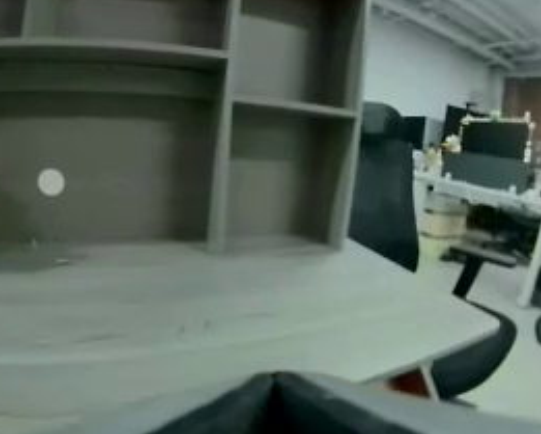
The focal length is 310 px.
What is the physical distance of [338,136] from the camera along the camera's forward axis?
2.055 feet

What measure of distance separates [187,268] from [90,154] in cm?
29.3

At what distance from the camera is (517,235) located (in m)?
3.241

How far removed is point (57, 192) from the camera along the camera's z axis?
0.527 meters

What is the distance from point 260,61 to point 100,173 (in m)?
0.391

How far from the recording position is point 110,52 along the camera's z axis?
428 mm

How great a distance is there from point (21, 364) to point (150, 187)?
1.349 feet

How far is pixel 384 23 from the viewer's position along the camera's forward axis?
11.510 feet

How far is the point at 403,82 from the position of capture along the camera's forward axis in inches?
148.92

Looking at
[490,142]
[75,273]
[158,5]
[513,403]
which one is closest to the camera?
[75,273]

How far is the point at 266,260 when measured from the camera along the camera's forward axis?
0.558 metres

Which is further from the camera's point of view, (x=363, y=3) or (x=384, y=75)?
(x=384, y=75)

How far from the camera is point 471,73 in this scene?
415.9 centimetres

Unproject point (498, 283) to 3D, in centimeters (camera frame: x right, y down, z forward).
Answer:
(194.5, 56.4, 231.5)

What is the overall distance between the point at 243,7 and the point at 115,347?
0.636 metres

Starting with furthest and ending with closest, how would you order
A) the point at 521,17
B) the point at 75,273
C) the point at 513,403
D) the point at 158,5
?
1. the point at 521,17
2. the point at 513,403
3. the point at 158,5
4. the point at 75,273

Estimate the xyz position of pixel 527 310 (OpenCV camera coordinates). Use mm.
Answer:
(1861, 672, 1857)

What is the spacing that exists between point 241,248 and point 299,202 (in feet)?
0.633

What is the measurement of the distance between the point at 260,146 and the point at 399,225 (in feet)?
2.384

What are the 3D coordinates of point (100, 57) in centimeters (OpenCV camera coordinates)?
(-28.1, -26.6, 44.8)

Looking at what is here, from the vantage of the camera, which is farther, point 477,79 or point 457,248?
point 477,79

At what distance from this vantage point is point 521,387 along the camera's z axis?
1.139 metres

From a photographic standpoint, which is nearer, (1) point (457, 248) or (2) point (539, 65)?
(1) point (457, 248)
